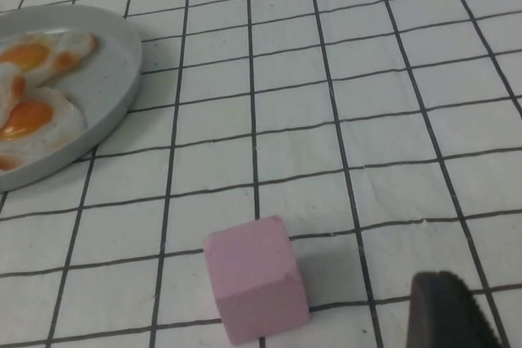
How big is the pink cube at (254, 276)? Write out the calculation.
Real span ≈ 4.7 cm
Opposite edges: (239, 225), (271, 334)
Span in the image = √((271 - 239)² + (334 - 225)²) = 114 px
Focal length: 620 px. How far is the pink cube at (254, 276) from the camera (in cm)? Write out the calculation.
Distance from the camera = focal length · real span / span in the image = 620 · 4.7 / 114 = 25.6 cm
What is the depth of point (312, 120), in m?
0.356
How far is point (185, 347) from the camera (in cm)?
26.6
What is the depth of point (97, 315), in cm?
28.5
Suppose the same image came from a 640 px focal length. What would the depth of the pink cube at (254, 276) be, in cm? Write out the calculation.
Distance from the camera = focal length · real span / span in the image = 640 · 4.7 / 114 = 26.4 cm
